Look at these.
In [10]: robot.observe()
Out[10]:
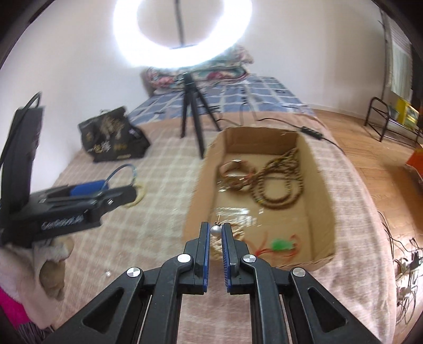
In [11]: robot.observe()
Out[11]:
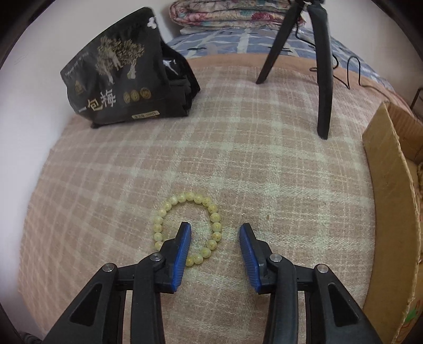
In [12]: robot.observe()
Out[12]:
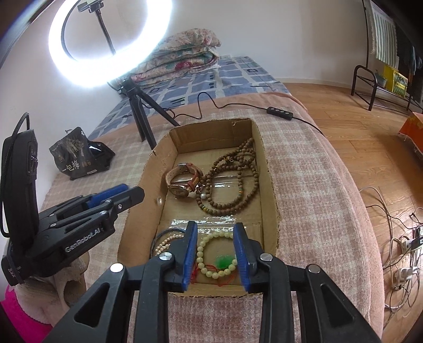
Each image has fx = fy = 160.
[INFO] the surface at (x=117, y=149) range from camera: 43.4cm
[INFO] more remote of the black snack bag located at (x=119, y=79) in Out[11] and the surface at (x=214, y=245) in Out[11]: the black snack bag located at (x=119, y=79) in Out[11]
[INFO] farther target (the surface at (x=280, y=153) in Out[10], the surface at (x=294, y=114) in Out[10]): the surface at (x=294, y=114) in Out[10]
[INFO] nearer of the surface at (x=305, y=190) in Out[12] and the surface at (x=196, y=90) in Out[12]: the surface at (x=305, y=190) in Out[12]
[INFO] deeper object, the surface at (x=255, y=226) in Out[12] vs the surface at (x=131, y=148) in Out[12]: the surface at (x=131, y=148) in Out[12]
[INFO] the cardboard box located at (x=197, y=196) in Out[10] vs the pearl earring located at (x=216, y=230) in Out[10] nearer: the pearl earring
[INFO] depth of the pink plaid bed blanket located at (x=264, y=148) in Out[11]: 14.7cm
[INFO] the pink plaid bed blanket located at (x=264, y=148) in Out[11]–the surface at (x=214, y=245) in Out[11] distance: 9.8cm
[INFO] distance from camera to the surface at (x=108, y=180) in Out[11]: 16.9cm
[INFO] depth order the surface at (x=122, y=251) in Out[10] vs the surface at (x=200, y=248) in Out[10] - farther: the surface at (x=122, y=251) in Out[10]
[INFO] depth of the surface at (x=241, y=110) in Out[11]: 18.0cm
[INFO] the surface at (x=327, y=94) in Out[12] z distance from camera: 105.5cm
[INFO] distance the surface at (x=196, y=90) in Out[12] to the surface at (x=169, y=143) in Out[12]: 47.8cm
